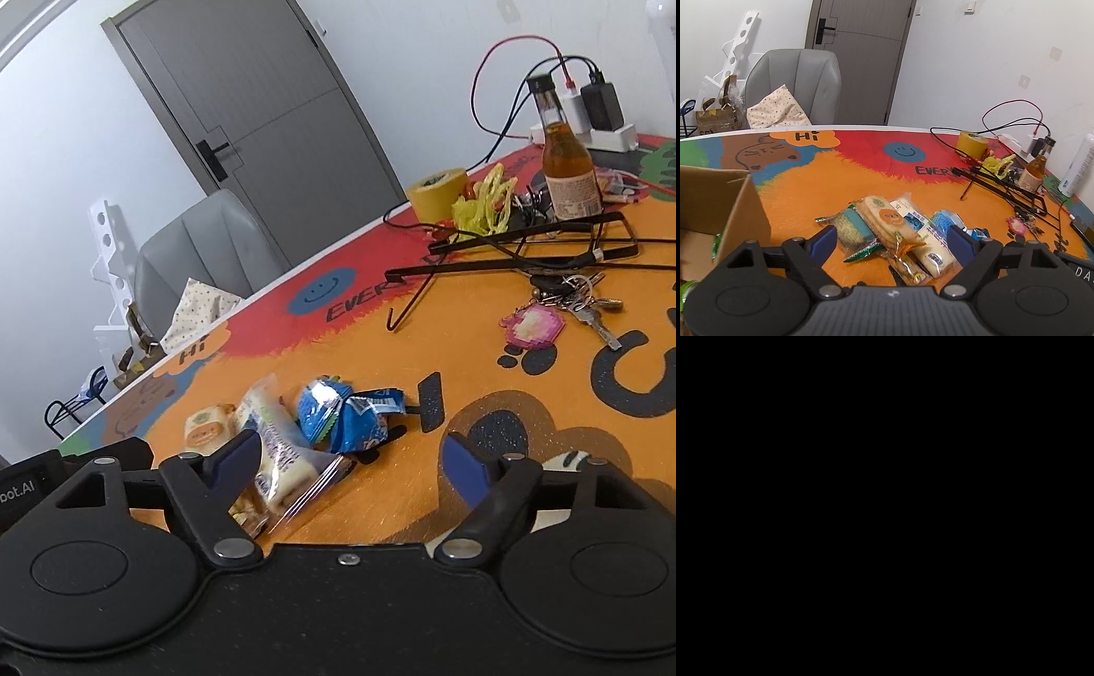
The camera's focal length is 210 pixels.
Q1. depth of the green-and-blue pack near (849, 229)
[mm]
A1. 238

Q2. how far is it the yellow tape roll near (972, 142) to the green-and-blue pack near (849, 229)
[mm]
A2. 390

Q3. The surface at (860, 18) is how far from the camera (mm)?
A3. 1518

